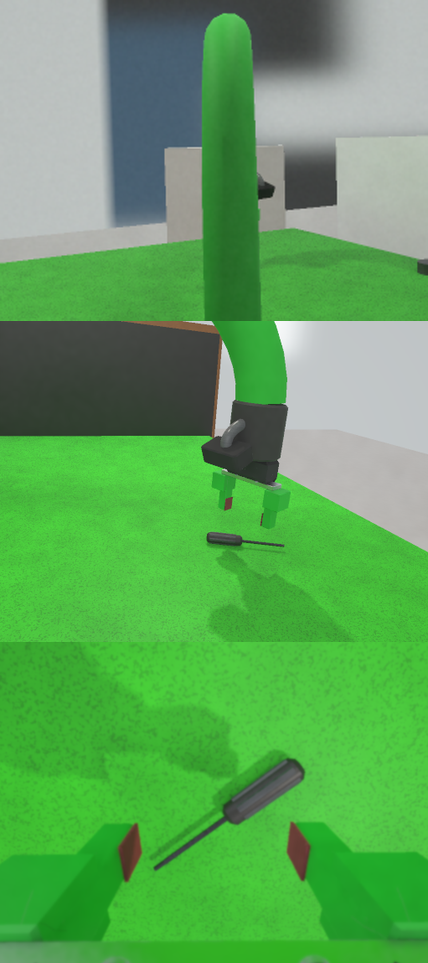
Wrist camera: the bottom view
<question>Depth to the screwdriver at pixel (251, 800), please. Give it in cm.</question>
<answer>Around 13.3 cm.</answer>
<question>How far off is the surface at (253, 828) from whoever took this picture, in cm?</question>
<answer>Around 15.9 cm.</answer>
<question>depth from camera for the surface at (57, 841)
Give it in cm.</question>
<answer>The surface at (57, 841) sits about 16.2 cm away.</answer>
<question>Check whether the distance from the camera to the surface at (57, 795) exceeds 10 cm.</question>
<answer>Yes</answer>
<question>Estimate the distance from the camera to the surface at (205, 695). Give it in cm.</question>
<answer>About 12.9 cm.</answer>
